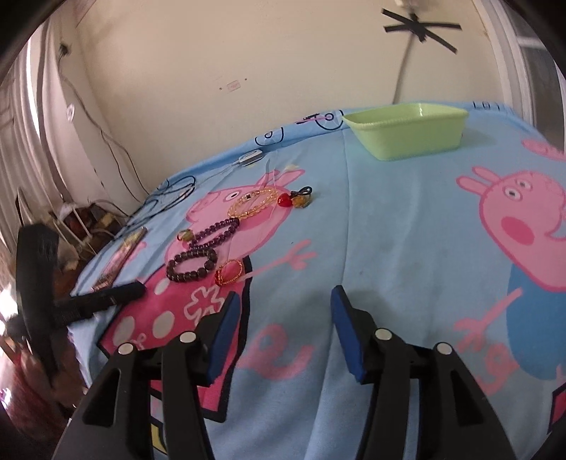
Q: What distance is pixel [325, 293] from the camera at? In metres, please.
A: Pixel [325, 293] sits about 0.13 metres away.
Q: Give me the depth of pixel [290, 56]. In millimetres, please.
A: Depth: 379 millimetres.
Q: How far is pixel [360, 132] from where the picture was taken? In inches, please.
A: The depth is 9 inches.
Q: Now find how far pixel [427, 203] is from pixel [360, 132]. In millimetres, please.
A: Estimated: 134 millimetres.
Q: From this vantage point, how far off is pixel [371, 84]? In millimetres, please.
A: Roughly 381 millimetres.
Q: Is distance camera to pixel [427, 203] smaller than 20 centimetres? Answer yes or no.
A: yes
